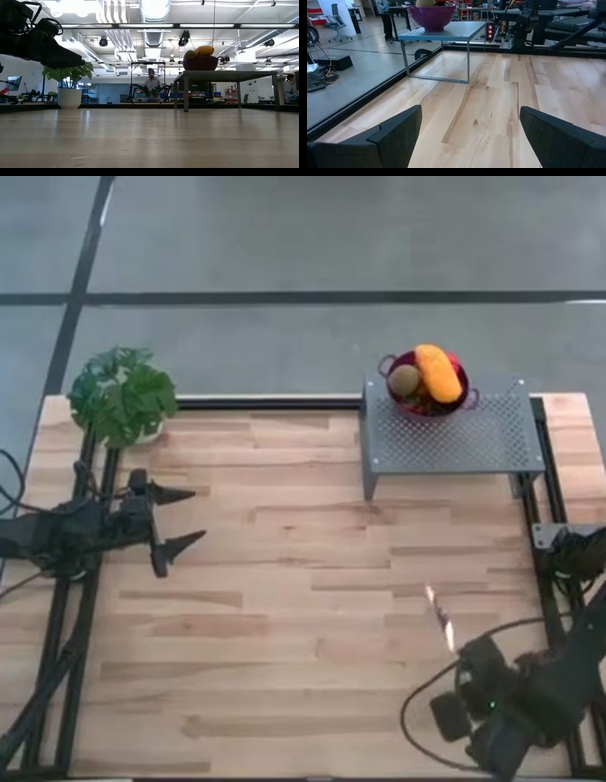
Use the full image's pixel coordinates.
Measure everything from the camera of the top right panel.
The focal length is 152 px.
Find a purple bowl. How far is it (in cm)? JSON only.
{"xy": [432, 16], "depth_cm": 52.5}
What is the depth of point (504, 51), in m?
0.796
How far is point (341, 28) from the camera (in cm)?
358.2
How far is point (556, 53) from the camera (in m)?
0.785
